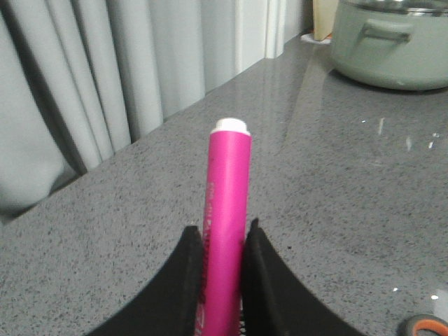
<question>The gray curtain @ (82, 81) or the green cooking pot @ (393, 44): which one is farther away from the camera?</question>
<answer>green cooking pot</answer>
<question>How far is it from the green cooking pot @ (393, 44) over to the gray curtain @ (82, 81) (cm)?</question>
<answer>44.8</answer>
